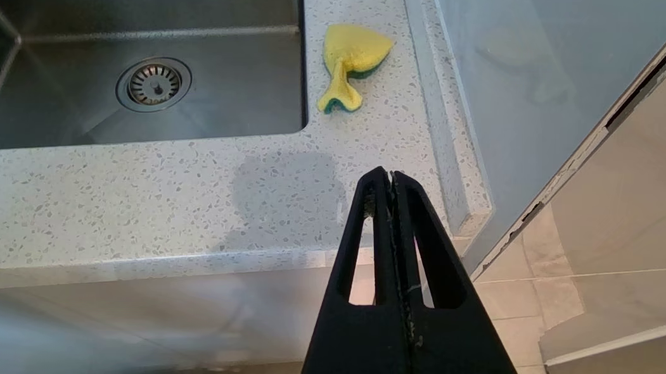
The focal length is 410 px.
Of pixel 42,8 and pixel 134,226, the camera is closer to pixel 134,226.
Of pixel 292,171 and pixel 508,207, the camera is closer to pixel 508,207.
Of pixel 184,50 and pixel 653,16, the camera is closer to pixel 653,16.
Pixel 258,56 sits 68 centimetres from the camera.
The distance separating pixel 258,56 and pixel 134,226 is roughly 46 centimetres.
